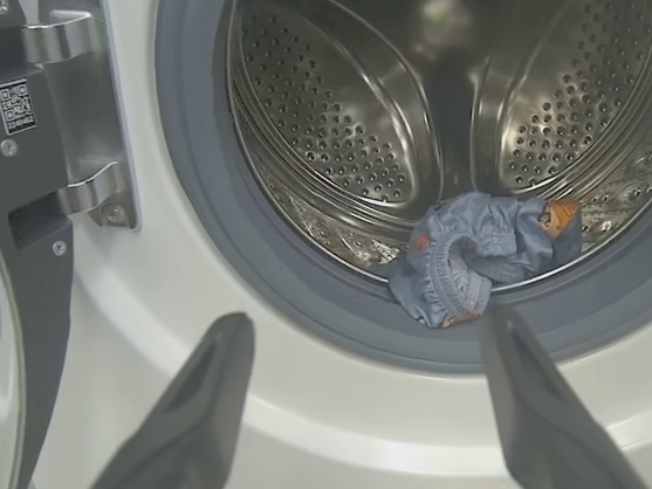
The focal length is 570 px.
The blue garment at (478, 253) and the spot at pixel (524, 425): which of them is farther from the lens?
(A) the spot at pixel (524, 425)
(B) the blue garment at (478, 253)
B
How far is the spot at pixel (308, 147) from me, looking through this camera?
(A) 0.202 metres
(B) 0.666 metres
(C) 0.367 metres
B
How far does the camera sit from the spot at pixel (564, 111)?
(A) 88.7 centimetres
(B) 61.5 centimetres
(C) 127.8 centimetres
B
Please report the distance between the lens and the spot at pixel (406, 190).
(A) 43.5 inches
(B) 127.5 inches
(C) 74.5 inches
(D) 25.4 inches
D
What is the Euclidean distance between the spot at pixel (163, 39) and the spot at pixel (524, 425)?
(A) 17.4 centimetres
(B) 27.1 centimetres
B
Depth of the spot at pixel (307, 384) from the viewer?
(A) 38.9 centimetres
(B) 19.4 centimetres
A
